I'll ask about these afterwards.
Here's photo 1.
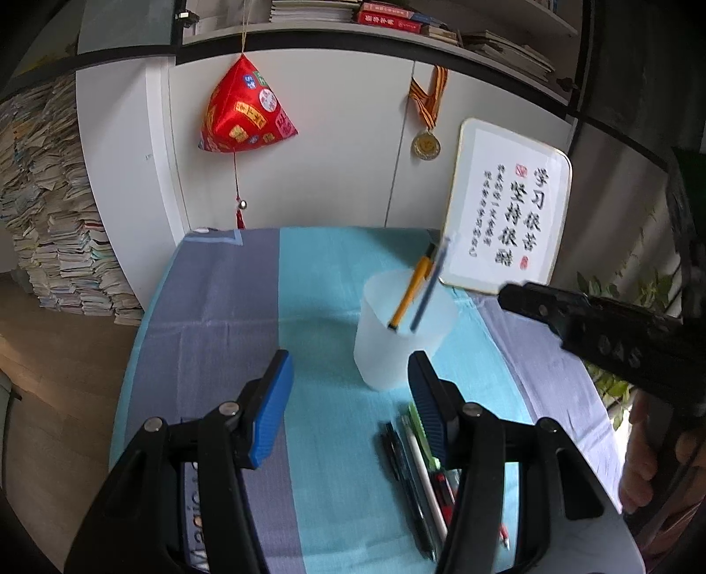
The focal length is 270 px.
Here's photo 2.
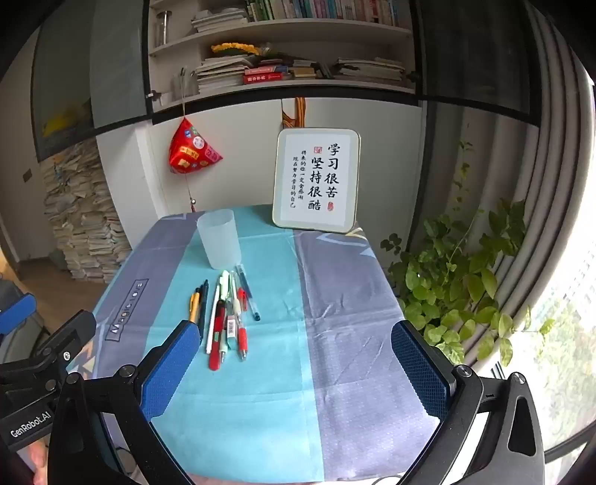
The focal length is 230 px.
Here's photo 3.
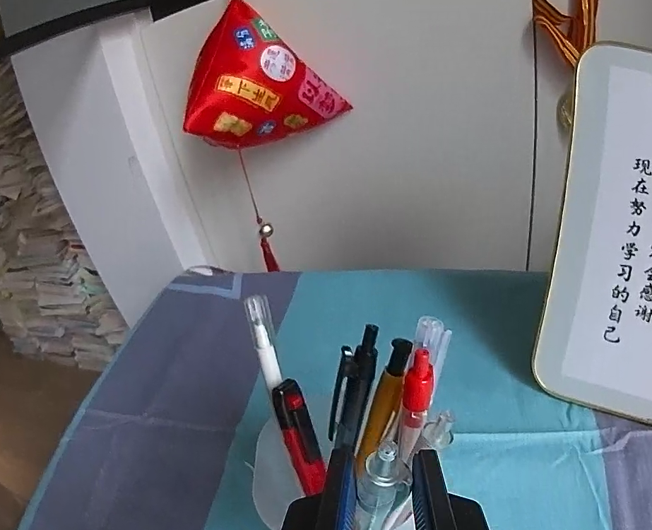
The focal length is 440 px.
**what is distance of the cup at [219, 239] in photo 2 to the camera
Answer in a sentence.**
The camera's distance to the cup at [219, 239] in photo 2 comes out to 390 mm.

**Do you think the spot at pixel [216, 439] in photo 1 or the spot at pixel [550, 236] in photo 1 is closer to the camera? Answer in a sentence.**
Comparing how far the spot at pixel [216, 439] in photo 1 and the spot at pixel [550, 236] in photo 1 are from the camera, the nearer is the spot at pixel [216, 439] in photo 1.

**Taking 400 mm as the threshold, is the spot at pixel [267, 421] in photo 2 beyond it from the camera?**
No

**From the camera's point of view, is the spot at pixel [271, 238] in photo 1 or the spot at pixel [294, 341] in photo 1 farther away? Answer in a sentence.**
For the spot at pixel [294, 341] in photo 1 versus the spot at pixel [271, 238] in photo 1, the deeper object is the spot at pixel [271, 238] in photo 1.

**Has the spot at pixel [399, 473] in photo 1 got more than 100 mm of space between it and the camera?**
Yes

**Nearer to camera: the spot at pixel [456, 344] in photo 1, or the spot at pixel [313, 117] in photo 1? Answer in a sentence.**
Depth-wise, of the spot at pixel [456, 344] in photo 1 and the spot at pixel [313, 117] in photo 1, the nearer is the spot at pixel [456, 344] in photo 1.

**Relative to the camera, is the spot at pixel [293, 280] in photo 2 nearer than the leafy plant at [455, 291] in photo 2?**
Yes

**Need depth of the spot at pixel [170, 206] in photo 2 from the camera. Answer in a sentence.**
The range from the camera to the spot at pixel [170, 206] in photo 2 is 856 mm.

